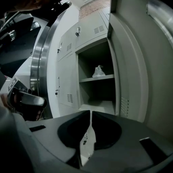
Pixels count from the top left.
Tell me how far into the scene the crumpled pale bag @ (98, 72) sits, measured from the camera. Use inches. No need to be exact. roughly 13 in
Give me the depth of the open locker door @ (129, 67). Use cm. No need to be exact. roughly 10 cm
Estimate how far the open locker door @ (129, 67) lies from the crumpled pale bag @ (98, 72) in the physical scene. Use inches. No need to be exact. roughly 10 in
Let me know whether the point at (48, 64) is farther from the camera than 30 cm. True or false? true
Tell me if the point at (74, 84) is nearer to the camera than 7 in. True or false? false
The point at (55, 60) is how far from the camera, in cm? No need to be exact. roughly 55 cm
